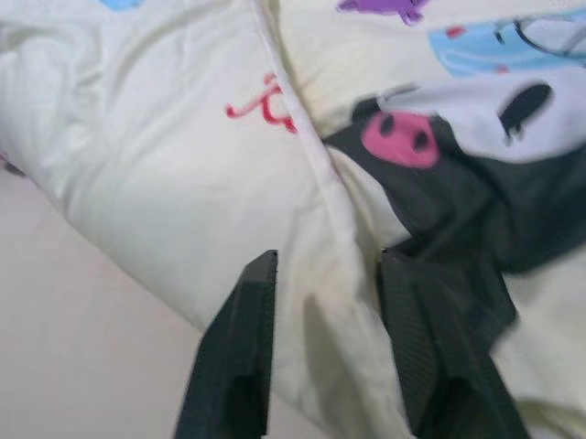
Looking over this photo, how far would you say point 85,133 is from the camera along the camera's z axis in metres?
0.225

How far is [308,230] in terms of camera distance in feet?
0.463

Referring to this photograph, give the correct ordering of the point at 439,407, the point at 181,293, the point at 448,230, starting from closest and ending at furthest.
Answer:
the point at 439,407, the point at 448,230, the point at 181,293

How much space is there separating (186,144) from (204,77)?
0.058m

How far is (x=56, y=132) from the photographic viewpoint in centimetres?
23.7

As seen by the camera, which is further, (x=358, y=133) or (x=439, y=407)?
(x=358, y=133)

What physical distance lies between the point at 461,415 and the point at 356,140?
12.8 cm

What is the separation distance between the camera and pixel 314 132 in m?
0.174

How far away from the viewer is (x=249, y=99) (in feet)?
0.646

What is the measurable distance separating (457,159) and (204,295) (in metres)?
0.118

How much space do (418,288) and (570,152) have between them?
0.095m

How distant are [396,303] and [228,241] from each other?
0.264 feet

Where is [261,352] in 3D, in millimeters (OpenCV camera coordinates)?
(-7, 28, 75)

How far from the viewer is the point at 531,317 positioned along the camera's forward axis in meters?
0.116

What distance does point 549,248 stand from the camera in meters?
0.125

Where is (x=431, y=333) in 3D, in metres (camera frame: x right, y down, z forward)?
(0.027, 0.024, 0.074)

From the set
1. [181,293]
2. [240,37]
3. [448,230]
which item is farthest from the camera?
[240,37]

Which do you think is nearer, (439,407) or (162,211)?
(439,407)

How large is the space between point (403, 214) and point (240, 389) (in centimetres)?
9.4

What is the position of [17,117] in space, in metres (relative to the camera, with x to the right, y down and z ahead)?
(-0.199, -0.068, 0.266)

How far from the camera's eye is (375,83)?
21.5 cm

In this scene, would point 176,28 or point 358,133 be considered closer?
point 358,133

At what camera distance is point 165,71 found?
237 mm
